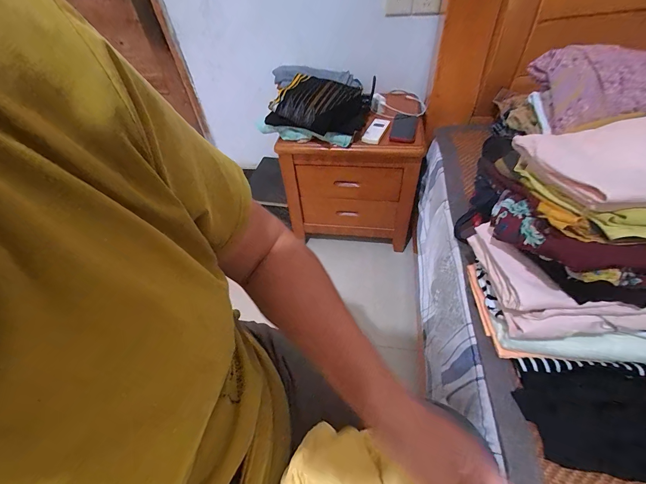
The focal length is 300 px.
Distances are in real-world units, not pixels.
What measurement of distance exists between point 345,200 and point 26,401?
1065 millimetres

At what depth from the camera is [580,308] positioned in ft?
1.265

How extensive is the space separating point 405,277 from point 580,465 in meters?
0.786

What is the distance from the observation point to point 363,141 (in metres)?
0.945

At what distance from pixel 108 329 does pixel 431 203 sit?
90.3 cm

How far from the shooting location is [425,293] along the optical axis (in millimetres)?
807

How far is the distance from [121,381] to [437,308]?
0.678 m

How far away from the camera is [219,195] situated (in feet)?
0.821

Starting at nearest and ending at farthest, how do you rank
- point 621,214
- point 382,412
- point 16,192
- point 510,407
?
point 16,192, point 382,412, point 621,214, point 510,407

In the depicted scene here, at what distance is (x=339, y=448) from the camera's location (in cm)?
30.4

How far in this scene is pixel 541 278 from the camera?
40.3cm

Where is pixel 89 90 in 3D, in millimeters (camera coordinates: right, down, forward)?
(-120, -78, 153)

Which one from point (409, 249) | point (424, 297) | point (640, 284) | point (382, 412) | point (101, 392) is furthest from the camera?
point (409, 249)

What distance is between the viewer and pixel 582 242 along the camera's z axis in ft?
1.062

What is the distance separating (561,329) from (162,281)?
49.2 centimetres

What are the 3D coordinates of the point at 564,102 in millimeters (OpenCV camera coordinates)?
(359, -207, 441)

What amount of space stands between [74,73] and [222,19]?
52.79 inches

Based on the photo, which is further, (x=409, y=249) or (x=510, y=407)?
(x=409, y=249)

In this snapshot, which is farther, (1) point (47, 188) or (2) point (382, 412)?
(2) point (382, 412)

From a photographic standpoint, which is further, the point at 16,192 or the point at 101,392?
the point at 101,392

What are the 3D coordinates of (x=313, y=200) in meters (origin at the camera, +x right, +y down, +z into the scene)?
(-0.036, -0.163, 1.164)

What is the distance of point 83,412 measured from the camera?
0.144 m

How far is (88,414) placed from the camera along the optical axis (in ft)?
0.477
